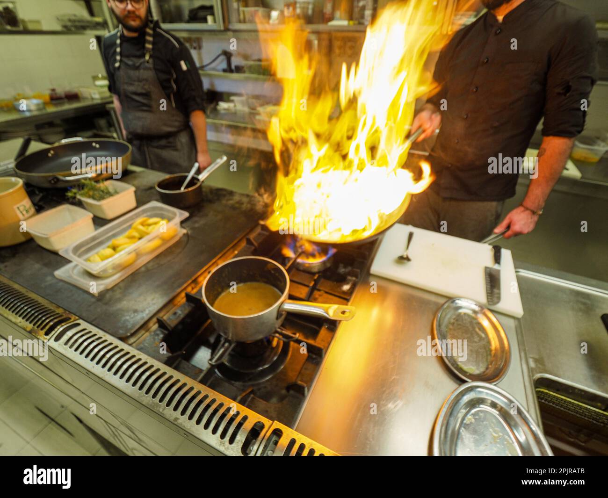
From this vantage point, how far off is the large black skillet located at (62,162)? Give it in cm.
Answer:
117.1 centimetres
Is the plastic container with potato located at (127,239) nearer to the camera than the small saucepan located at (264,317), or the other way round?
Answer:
the small saucepan
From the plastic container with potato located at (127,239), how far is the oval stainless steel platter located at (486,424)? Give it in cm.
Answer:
81.0 centimetres
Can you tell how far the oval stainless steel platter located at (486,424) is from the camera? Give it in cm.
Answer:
55.6 centimetres
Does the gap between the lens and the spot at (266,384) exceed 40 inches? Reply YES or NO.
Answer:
NO
